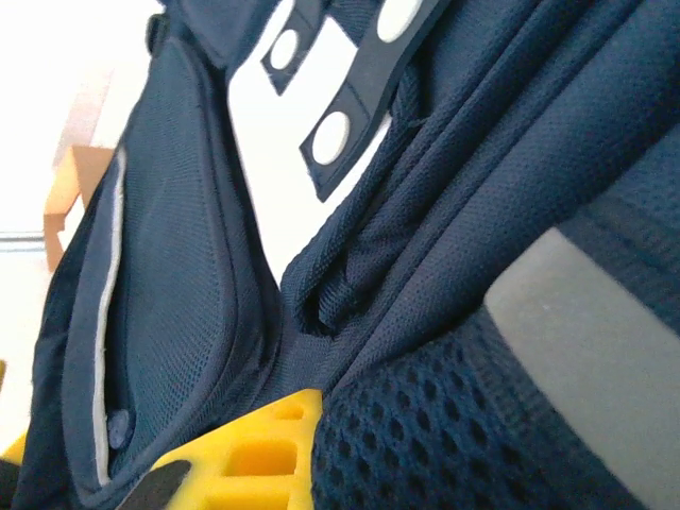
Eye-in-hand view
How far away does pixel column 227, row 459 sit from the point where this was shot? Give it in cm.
I'd estimate 6.7 centimeters.
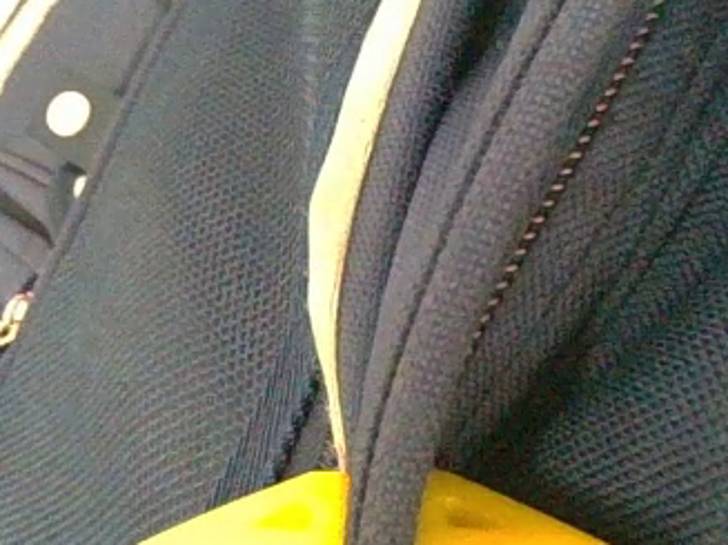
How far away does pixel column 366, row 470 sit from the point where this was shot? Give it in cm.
I'd estimate 7.1 centimeters.
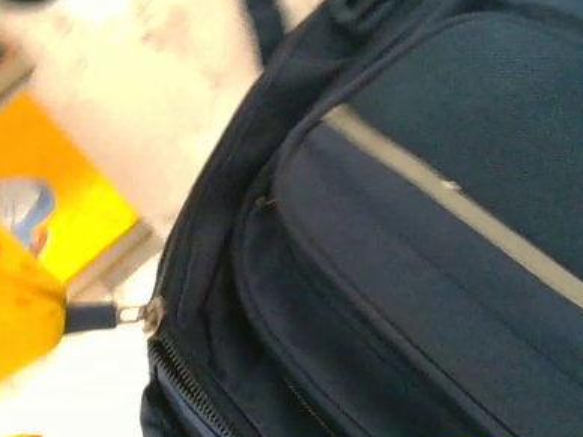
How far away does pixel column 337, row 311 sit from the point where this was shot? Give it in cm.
I'd estimate 22.1 centimeters.
